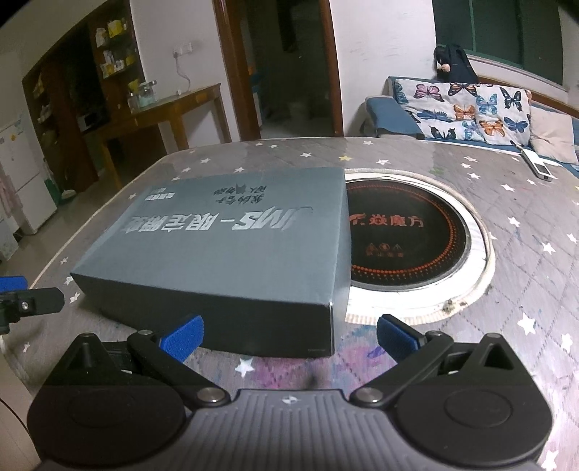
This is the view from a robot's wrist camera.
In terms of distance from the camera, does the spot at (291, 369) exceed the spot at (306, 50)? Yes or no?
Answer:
no
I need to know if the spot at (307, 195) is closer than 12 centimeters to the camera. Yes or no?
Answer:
no
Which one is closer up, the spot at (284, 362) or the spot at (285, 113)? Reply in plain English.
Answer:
Weighing the spot at (284, 362) against the spot at (285, 113) for camera distance, the nearer is the spot at (284, 362).
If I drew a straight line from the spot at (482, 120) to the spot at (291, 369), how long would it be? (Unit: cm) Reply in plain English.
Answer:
Measured point to point, the spot at (482, 120) and the spot at (291, 369) are 202.6 centimeters apart.
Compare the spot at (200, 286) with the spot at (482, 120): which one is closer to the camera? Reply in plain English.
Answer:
Of the spot at (200, 286) and the spot at (482, 120), the shallower in depth is the spot at (200, 286).
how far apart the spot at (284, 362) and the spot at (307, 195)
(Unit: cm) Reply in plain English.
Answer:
The straight-line distance between the spot at (284, 362) and the spot at (307, 195) is 15.2 centimeters.
